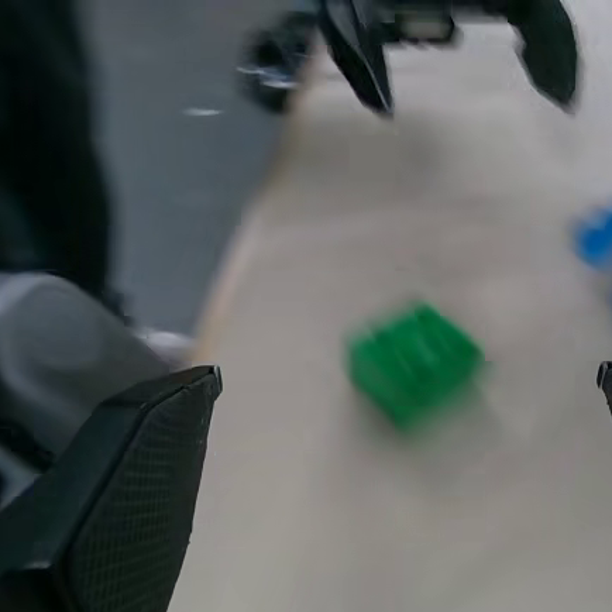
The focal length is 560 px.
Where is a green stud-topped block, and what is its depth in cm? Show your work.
Pixel: (412, 360)
Opposite edges: (363, 393), (459, 328)
Apparent size = √((459 − 363)² + (393 − 328)²) = 116 px
Real size ≈ 3.9 cm
Depth = focal length × real size / apparent size = 560 × 3.9 / 116 = 18.8 cm
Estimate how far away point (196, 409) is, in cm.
9.0
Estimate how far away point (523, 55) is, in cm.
27.9
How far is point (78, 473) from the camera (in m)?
0.062
